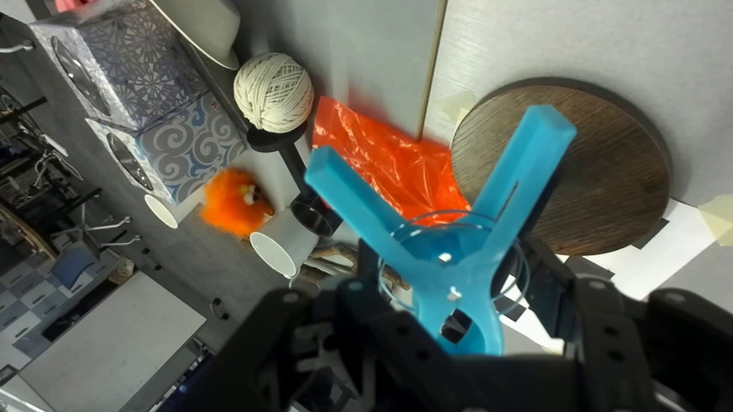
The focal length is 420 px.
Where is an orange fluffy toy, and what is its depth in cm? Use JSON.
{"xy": [237, 209], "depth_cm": 65.7}
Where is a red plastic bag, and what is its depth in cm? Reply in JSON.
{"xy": [403, 166], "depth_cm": 42.3}
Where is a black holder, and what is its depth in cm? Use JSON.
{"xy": [319, 219], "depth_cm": 56.6}
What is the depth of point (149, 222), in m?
4.55
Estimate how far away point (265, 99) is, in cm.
39.6
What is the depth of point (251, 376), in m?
0.09
